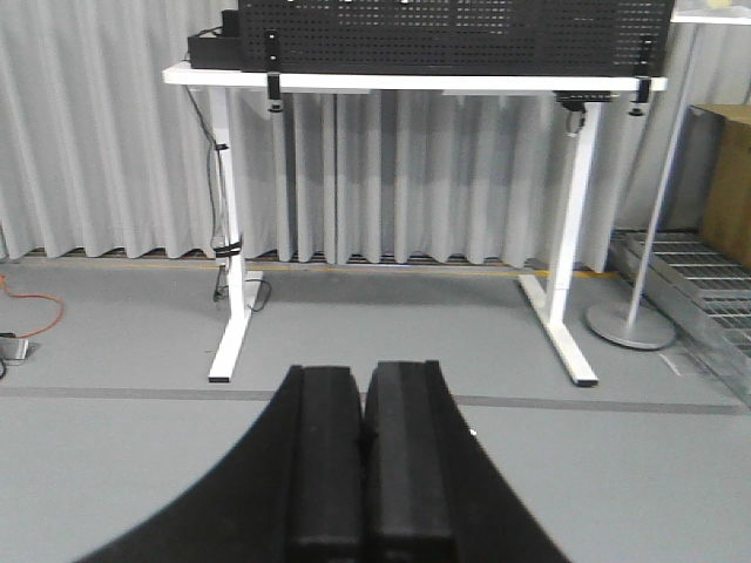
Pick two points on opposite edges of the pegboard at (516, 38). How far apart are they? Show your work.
Physical size ≈ 97.2 cm
Endpoints: (242, 38), (665, 38)
Apparent size = 665 - 242 = 423 px
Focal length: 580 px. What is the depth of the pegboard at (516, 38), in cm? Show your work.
Distance = focal length * physical size / apparent size = 580 * 97.2 / 423 = 133.3 cm
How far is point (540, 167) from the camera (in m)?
2.205
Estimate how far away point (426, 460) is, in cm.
9.0
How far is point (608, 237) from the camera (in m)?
2.250
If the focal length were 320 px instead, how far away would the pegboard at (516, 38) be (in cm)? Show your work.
Distance = focal length * physical size / apparent size = 320 * 97.2 / 423 = 73.5 cm
